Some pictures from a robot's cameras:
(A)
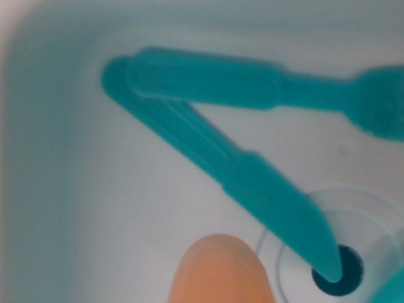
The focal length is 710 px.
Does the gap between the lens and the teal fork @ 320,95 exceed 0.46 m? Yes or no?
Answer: no
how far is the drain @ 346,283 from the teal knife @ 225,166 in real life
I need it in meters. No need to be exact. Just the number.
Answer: 0.06
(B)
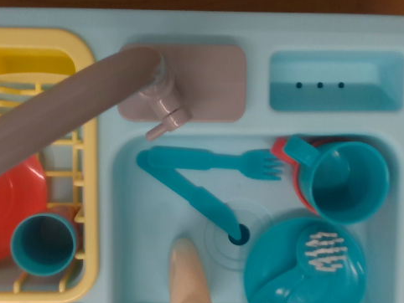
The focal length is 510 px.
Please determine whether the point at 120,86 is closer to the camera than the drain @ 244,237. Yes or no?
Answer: yes
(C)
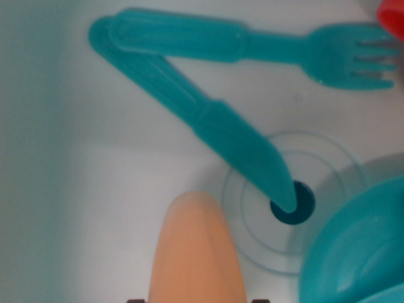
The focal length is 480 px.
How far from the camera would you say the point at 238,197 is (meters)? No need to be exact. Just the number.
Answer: 0.20
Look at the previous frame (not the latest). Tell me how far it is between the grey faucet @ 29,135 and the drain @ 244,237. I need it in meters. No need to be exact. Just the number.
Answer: 0.28
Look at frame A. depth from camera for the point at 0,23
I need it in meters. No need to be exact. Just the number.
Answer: 0.19
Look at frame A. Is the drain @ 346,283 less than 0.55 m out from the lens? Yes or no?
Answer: yes
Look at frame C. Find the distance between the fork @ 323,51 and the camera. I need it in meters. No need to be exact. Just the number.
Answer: 0.19
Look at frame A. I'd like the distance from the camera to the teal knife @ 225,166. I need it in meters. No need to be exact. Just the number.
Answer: 0.25
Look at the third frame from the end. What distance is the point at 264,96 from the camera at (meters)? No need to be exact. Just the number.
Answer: 0.24
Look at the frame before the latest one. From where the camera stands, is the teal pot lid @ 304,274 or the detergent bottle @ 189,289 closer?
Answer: detergent bottle
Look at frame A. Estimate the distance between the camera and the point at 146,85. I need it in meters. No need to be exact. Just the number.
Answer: 0.24
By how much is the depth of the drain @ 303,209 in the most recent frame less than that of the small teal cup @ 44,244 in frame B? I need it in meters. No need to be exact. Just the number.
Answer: 0.18
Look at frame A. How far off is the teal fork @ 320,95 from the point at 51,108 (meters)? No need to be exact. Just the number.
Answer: 0.09
